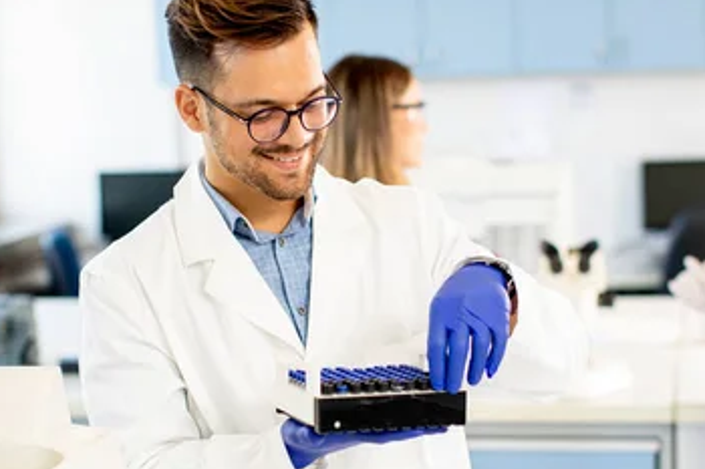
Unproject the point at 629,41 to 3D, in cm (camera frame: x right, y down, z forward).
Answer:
(101, -71, 529)

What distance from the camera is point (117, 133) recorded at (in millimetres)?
5879

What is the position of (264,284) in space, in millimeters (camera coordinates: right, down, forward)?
(-103, 59, 1690)

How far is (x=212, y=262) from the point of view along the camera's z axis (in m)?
1.68

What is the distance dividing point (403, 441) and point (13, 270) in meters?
4.06

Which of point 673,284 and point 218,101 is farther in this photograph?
point 673,284

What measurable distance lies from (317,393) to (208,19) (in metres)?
0.43

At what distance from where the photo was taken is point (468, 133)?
573 centimetres

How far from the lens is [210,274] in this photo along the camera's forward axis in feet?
5.50

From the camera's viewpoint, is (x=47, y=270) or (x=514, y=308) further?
(x=47, y=270)

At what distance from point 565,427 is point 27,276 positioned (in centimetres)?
327

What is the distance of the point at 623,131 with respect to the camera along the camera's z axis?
565cm

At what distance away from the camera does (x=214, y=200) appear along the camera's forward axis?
5.68ft

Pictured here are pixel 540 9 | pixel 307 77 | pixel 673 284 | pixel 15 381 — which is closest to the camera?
pixel 15 381

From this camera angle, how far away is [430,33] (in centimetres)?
534

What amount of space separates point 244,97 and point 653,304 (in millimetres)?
2418

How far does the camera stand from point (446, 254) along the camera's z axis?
1816 millimetres

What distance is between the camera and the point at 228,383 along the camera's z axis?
1.67 m

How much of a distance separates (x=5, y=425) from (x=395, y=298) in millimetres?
605

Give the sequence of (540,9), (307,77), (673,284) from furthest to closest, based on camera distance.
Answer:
1. (540,9)
2. (673,284)
3. (307,77)

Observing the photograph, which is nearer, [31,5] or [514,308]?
[514,308]

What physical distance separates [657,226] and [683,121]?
433mm

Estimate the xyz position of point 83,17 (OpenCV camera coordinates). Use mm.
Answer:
(-1080, -873, 5834)
